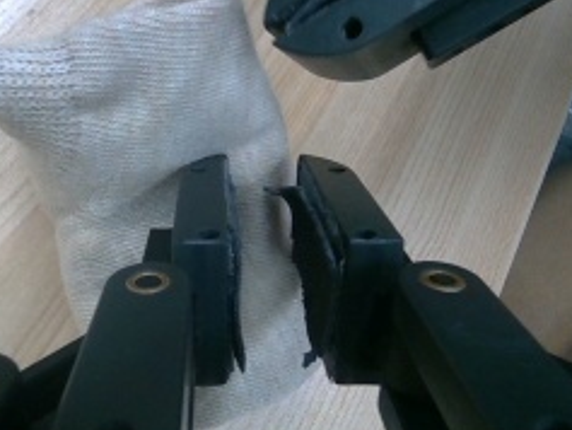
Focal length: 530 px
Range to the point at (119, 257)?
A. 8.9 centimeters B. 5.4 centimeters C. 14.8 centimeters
A

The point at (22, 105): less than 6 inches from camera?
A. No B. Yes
B

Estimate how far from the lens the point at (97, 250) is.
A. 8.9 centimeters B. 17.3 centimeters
A

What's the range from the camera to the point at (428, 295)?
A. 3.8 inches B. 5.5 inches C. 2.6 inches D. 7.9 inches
C

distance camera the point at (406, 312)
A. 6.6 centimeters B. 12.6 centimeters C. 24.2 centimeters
A

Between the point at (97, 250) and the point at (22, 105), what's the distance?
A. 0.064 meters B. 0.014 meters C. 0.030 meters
C

